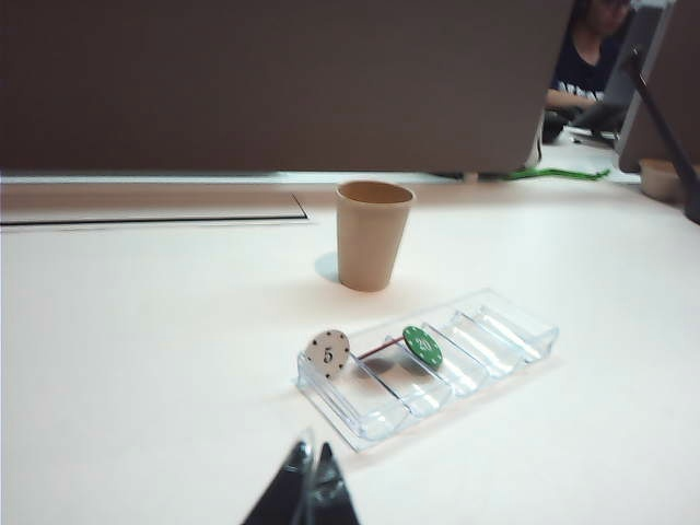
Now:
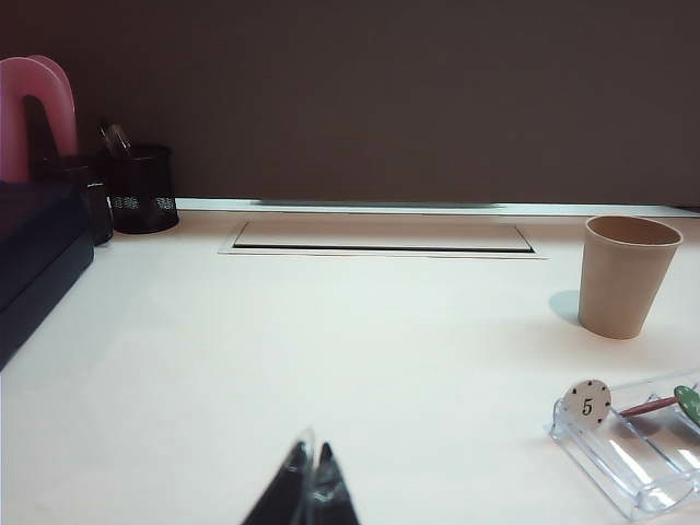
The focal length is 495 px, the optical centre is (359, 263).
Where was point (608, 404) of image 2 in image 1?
[347, 350]
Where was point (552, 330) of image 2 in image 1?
[313, 290]
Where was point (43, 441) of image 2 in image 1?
out of view
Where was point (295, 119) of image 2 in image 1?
[32, 72]
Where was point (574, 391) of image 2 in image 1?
[314, 342]
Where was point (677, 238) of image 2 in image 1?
[409, 198]
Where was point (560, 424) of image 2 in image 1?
[304, 375]
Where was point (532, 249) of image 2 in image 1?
[305, 216]
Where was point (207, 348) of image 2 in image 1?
out of view
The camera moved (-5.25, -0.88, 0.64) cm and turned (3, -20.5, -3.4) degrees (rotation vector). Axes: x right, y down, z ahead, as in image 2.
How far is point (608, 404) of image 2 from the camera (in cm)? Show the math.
Match in image 1: (347, 350)
Lens distortion: small
With the camera's turn undone = (347, 350) rotated by (-3, 20.5, 3.4) degrees = (525, 388)
Disparity in x = 525 - 608 = -83 px
Pixels from centre = 525 - 359 = 166 px
Depth = (focal length × move right - pixels from centre × move ahead) / disparity = (495 × (-5.25) - 166 × 0.64) / (-83) = (-2598.75 - 106.24) / (-83) = -2704.99 / (-83) = 32.6 cm
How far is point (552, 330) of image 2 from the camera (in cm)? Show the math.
Match in image 1: (313, 290)
Lens distortion: small
With the camera's turn undone = (313, 290) rotated by (-3, 20.5, 3.4) degrees = (491, 320)
Disparity in x = 491 - 552 = -61 px
Pixels from centre = 491 - 359 = 132 px
Depth = (focal length × move right - pixels from centre × move ahead) / disparity = (495 × (-5.25) - 132 × 0.64) / (-61) = (-2598.75 - 84.48) / (-61) = -2683.23 / (-61) = 44.0 cm
